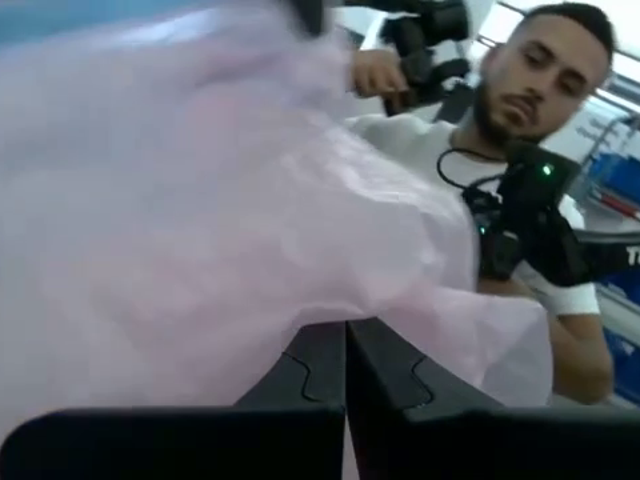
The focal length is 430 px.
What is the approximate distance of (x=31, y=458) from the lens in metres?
0.034

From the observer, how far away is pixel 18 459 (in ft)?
0.111

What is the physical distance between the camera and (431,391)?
61 mm

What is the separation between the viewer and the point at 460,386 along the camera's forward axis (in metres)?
0.064

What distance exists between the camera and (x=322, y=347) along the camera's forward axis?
7.5 cm

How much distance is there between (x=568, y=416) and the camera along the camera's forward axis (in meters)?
0.035

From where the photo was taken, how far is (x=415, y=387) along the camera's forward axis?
0.063 meters

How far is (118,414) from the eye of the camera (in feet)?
0.111
